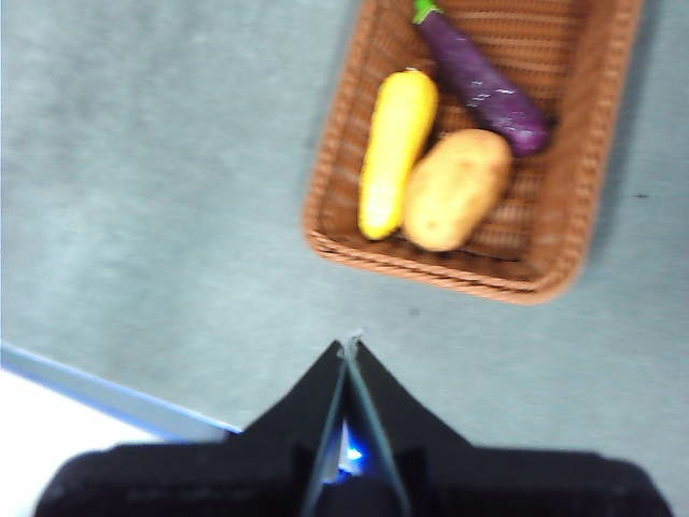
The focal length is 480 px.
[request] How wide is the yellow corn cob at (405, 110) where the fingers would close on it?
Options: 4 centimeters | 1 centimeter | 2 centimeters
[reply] 4 centimeters
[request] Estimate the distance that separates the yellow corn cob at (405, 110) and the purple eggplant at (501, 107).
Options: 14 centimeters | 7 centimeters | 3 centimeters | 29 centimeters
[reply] 7 centimeters
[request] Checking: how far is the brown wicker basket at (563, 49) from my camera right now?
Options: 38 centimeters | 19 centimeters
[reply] 38 centimeters
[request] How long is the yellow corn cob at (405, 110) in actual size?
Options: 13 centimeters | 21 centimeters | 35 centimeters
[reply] 13 centimeters
